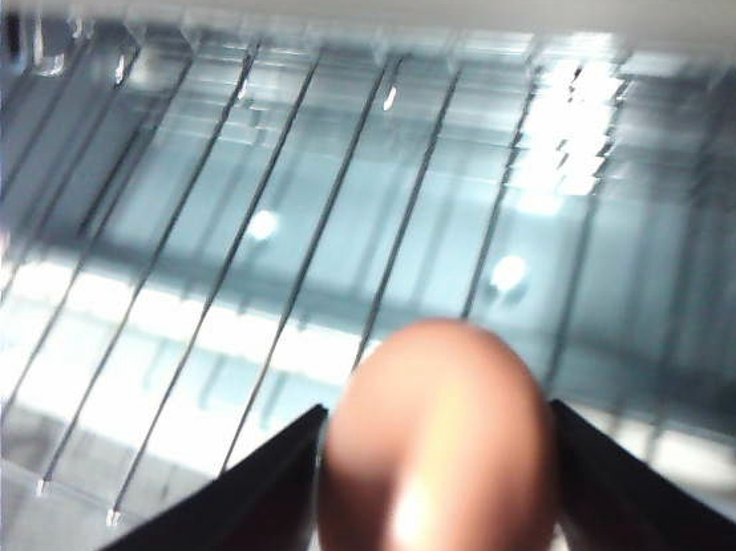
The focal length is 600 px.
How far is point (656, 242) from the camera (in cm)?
20.4
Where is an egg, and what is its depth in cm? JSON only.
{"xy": [439, 472], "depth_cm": 8.9}
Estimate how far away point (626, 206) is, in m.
0.212
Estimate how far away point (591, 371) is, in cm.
18.9
